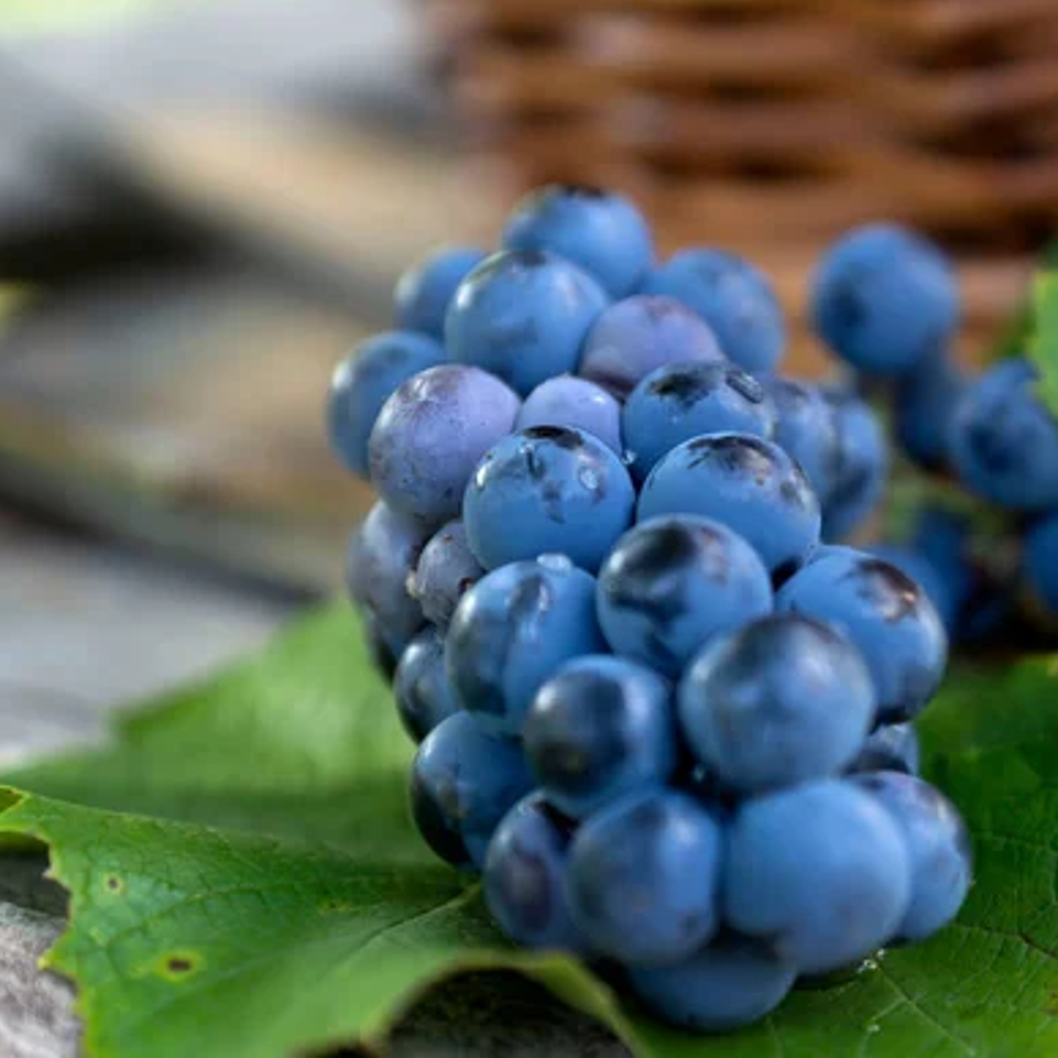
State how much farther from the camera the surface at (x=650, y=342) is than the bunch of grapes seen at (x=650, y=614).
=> 34 millimetres
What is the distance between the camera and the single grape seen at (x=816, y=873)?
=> 197 millimetres
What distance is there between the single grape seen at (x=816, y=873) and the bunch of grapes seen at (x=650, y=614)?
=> 25 millimetres
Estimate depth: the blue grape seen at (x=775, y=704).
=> 196 millimetres
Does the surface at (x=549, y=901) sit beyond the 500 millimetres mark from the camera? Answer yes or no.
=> No
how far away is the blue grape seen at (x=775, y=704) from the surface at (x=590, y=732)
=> 15 millimetres
